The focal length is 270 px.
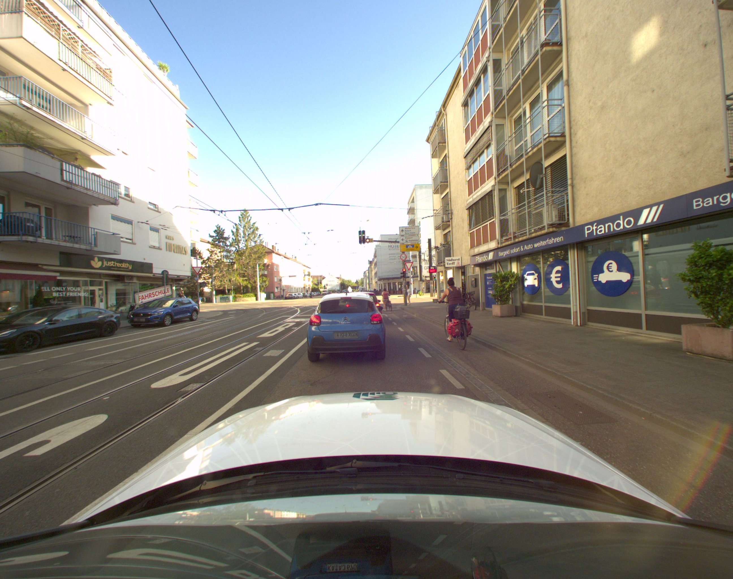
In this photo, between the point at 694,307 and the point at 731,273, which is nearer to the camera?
the point at 731,273

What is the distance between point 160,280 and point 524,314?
2638 cm

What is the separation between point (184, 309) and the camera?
55.1ft

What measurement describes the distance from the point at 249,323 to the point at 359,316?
10.3m

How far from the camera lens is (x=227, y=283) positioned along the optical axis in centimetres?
5757

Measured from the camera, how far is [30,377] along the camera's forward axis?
17.9ft

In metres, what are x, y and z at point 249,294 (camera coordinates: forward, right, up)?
(59.20, -26.29, -1.37)

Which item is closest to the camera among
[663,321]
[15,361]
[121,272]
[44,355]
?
[663,321]

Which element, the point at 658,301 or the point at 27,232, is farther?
the point at 27,232

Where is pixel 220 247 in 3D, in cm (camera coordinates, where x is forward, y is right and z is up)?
(5889, -3238, 851)

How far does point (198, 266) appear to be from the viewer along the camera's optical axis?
24.3m

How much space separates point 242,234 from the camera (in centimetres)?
6133

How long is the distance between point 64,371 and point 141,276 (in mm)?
16198

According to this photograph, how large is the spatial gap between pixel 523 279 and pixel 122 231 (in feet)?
75.9

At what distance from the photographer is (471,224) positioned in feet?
47.3

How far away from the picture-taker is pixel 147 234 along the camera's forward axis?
19409mm

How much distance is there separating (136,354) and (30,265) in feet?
36.1

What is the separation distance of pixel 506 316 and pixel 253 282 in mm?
59951

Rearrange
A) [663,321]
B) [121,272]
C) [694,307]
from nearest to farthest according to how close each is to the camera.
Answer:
[694,307] < [663,321] < [121,272]

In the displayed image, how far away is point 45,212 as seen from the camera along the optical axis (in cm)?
1427

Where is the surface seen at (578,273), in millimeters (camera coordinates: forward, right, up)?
(8128, 6121, 413)

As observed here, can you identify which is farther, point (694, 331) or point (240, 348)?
point (240, 348)

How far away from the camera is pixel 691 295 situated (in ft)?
15.8
